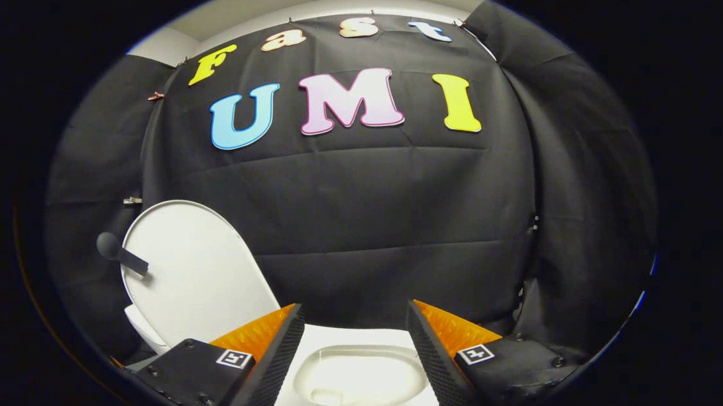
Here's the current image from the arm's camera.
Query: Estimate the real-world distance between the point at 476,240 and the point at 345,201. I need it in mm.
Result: Roughly 516 mm.
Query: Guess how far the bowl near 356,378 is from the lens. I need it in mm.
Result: Approximately 341 mm.
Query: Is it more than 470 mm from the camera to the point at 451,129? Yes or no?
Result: Yes.
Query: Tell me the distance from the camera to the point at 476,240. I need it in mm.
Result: The depth is 707 mm.
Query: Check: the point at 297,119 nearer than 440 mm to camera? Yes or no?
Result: No.
